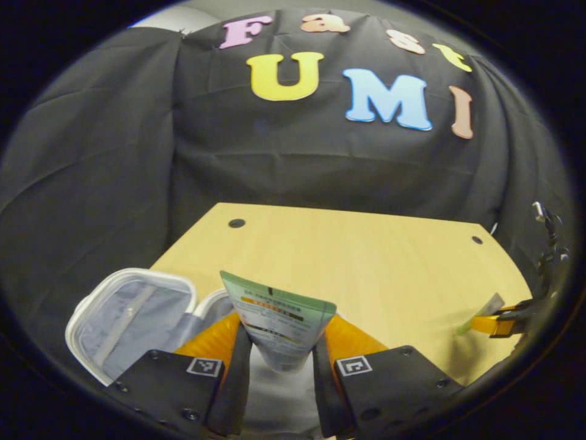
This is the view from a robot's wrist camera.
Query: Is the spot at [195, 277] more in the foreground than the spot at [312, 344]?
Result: No
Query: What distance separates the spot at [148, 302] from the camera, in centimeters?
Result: Approx. 27.7 cm
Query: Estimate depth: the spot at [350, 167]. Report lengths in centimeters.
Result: Approx. 86.8 cm
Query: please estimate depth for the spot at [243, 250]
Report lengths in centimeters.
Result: Approx. 52.2 cm
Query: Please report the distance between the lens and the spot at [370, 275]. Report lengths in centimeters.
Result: Approx. 43.1 cm
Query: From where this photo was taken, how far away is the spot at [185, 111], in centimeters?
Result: Approx. 88.7 cm
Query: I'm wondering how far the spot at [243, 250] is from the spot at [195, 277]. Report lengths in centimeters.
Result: Approx. 16.1 cm
